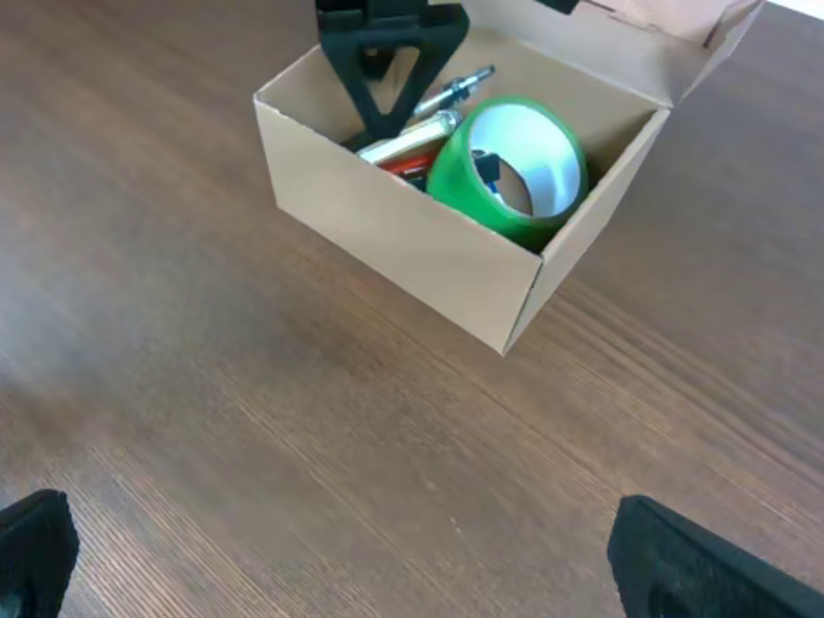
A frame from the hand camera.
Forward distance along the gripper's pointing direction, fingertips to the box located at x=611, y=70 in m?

Approx. 0.290 m.

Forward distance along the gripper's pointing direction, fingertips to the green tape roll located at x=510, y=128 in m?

Approx. 0.313 m.

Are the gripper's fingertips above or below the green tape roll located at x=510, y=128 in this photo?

Below.

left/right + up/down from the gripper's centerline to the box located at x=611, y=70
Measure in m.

0.156 m right, then 0.063 m up.

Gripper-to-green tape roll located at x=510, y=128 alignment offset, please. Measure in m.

0.106 m right, then 0.028 m up.

